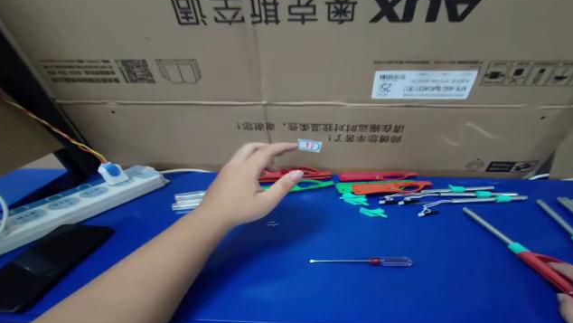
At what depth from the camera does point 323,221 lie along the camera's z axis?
416mm

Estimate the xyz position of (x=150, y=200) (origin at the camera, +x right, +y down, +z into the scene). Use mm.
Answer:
(-250, 100, 552)

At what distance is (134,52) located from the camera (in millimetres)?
497

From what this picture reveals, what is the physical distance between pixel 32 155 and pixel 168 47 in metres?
0.318

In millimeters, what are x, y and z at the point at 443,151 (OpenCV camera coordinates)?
(287, -22, 527)

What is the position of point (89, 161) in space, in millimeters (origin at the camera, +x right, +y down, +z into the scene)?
(-387, 11, 634)

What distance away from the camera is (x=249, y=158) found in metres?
0.346

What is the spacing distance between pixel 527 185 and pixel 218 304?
0.592m

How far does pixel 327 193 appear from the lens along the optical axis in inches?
19.55

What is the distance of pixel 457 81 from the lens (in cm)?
45.2

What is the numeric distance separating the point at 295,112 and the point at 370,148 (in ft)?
0.519

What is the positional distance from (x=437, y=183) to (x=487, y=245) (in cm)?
19.5

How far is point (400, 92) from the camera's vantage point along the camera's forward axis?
18.53 inches

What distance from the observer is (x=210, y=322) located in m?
0.287

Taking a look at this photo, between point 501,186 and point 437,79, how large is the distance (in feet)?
0.909

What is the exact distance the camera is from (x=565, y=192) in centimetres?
47.3

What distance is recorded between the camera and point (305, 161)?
594 millimetres
